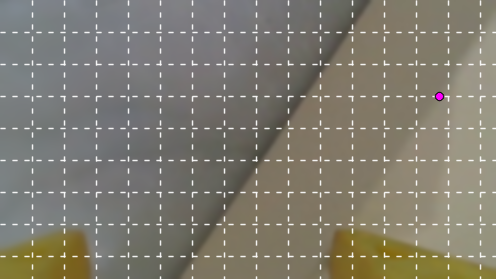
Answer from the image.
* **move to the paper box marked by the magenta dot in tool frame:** Right 5 cm, up 3 cm and forward 2 cm
